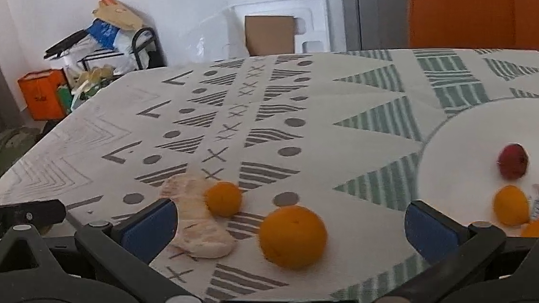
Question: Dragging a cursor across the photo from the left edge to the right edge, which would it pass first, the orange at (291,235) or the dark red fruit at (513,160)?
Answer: The orange.

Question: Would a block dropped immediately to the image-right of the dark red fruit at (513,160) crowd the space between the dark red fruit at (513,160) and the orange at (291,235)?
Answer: No.

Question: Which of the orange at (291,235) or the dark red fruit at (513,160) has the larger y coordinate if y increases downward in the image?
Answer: The orange.

